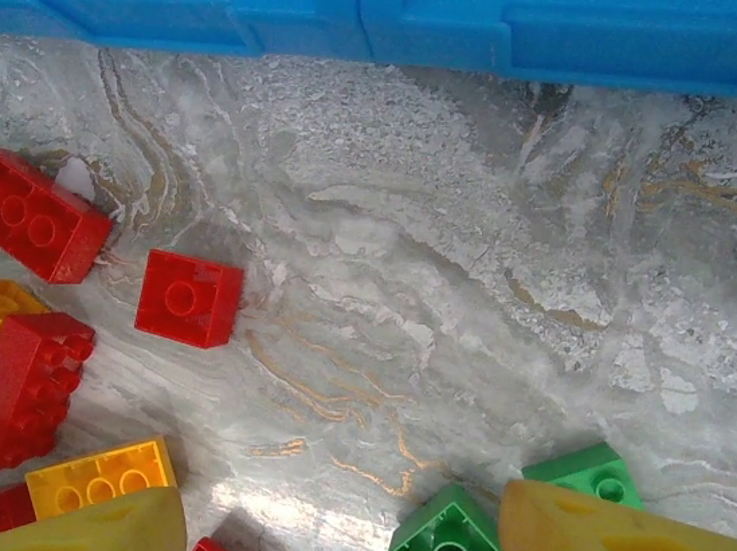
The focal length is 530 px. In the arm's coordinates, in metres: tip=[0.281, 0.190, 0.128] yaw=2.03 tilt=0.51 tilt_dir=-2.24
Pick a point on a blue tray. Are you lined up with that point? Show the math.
Blue tray: pixel (655, 39)
Spot straight below the gripper: (409, 407)
Error right in the picture ≈ 0.072 m
Error up in the picture ≈ 0.107 m
Picture right, in the arm's axes = (cos(yaw), sin(yaw)) = (cos(2.03), sin(2.03)) = (-0.443, 0.896)
Picture up, in the arm's axes = (-sin(yaw), cos(yaw)) = (-0.896, -0.443)
Move = error right * picture right + error up * picture up = 0.072 * (-0.443, 0.896) + 0.107 * (-0.896, -0.443) = (-0.128, 0.017) m
New position = tip + move = (0.281, 0.190) + (-0.128, 0.017) = (0.153, 0.207) m
Distance to move = sqrt((-0.128)^2 + 0.017^2) = 0.129 m
Lined up (within 0.02 m)? 0.129 >= 0.02, so no
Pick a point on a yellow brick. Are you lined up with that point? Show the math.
Yellow brick: pixel (91, 479)
Spot straight below the gripper: (409, 407)
Error right in the picture ≈ -0.127 m
Error up in the picture ≈ -0.029 m
Picture right, in the arm's axes = (cos(yaw), sin(yaw)) = (cos(2.03), sin(2.03)) = (-0.443, 0.896)
Picture up, in the arm's axes = (-sin(yaw), cos(yaw)) = (-0.896, -0.443)
Move = error right * picture right + error up * picture up = -0.127 * (-0.443, 0.896) + (-0.029) * (-0.896, -0.443) = (0.082, -0.101) m
New position = tip + move = (0.281, 0.190) + (0.082, -0.101) = (0.363, 0.089) m
Distance to move = sqrt(0.082^2 + (-0.101)^2) = 0.130 m
Lined up (within 0.02 m)? 0.130 >= 0.02, so no
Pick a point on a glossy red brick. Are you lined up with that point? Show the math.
Glossy red brick: pixel (47, 229)
Spot straight below the gripper: (409, 407)
Error right in the picture ≈ -0.143 m
Error up in the picture ≈ 0.073 m
Picture right, in the arm's axes = (cos(yaw), sin(yaw)) = (cos(2.03), sin(2.03)) = (-0.443, 0.896)
Picture up, in the arm's axes = (-sin(yaw), cos(yaw)) = (-0.896, -0.443)
Move = error right * picture right + error up * picture up = -0.143 * (-0.443, 0.896) + 0.073 * (-0.896, -0.443) = (-0.002, -0.160) m
New position = tip + move = (0.281, 0.190) + (-0.002, -0.160) = (0.279, 0.030) m
Distance to move = sqrt((-0.002)^2 + (-0.160)^2) = 0.160 m
Lined up (within 0.02 m)? 0.160 >= 0.02, so no
